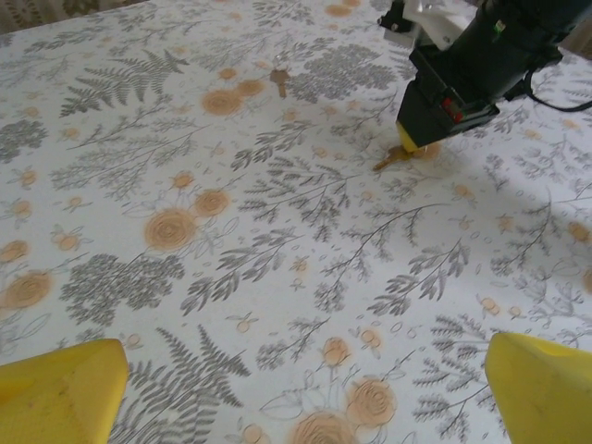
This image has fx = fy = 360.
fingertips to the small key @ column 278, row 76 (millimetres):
28 left, then 41 up, then 397 forward
